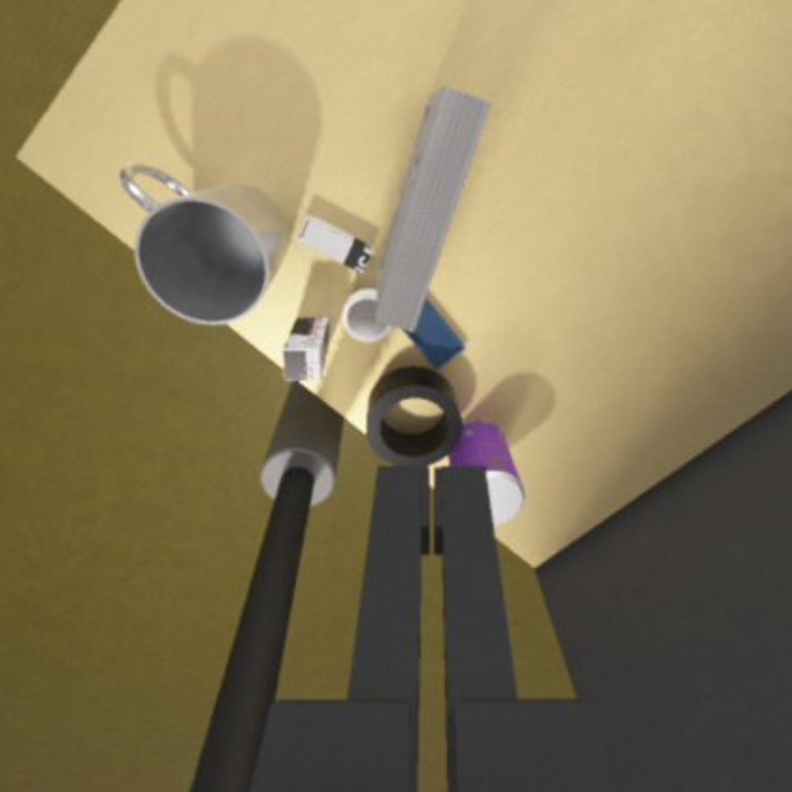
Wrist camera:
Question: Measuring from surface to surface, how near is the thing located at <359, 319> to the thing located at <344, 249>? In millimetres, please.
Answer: 17 mm

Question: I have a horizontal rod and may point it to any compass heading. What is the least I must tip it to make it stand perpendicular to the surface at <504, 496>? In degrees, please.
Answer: 90°

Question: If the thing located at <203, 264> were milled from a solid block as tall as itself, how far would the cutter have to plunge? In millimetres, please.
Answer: 119 mm

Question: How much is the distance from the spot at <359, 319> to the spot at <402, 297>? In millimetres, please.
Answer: 155 mm

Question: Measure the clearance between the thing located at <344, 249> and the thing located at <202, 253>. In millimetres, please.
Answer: 8 mm

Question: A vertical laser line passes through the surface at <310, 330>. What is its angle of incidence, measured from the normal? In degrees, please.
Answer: 90°

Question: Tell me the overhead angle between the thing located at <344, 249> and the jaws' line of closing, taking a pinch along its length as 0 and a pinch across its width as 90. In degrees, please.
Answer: 29°

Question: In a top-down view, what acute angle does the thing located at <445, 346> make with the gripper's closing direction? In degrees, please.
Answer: 53°

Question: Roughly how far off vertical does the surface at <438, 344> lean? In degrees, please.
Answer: 90°

